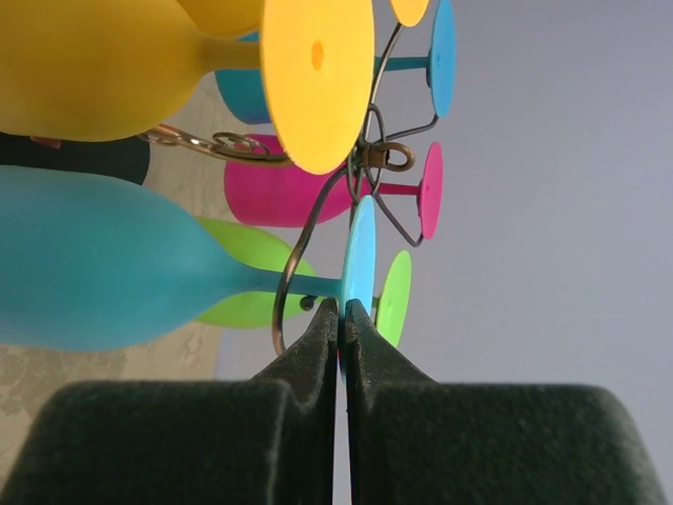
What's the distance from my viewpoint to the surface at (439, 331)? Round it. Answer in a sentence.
The z-distance from the camera to the surface at (439, 331) is 55 cm.
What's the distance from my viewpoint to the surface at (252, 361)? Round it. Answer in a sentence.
The z-distance from the camera to the surface at (252, 361) is 65 cm.
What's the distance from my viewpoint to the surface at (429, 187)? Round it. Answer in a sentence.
The z-distance from the camera to the surface at (429, 187) is 32 cm.
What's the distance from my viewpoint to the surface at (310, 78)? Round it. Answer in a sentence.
The z-distance from the camera to the surface at (310, 78) is 13 cm.
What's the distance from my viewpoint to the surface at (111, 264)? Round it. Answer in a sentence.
The z-distance from the camera to the surface at (111, 264) is 16 cm.
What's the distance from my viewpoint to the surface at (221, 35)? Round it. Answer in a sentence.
The z-distance from the camera to the surface at (221, 35) is 24 cm.
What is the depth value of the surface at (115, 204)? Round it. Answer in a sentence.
In this image, the depth of the surface at (115, 204) is roughly 17 cm.
